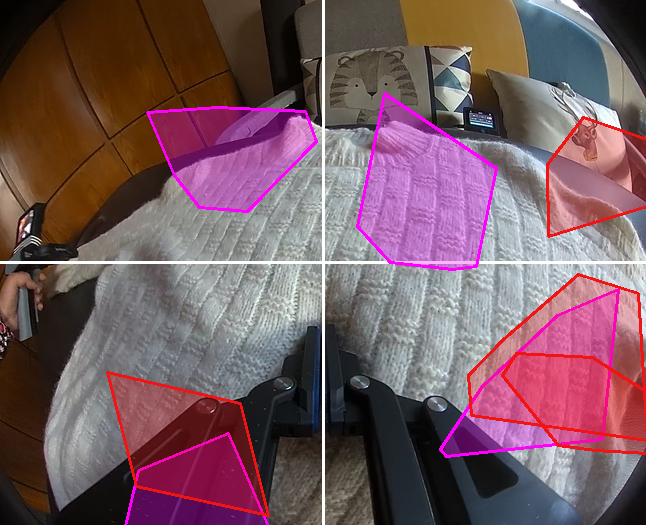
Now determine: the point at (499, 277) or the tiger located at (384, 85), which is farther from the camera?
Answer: I think the tiger located at (384, 85).
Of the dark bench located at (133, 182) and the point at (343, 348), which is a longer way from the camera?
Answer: The dark bench located at (133, 182).
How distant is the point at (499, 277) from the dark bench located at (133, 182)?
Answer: Around 87.5 centimetres, point to point.
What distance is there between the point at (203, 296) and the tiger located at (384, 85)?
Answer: 66.8 centimetres
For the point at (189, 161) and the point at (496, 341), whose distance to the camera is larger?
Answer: That would be the point at (189, 161).
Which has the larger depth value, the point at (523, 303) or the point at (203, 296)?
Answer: Farther: the point at (203, 296)
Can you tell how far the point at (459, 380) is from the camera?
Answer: 9.2 centimetres.
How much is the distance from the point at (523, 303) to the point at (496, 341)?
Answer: roughly 3.1 centimetres
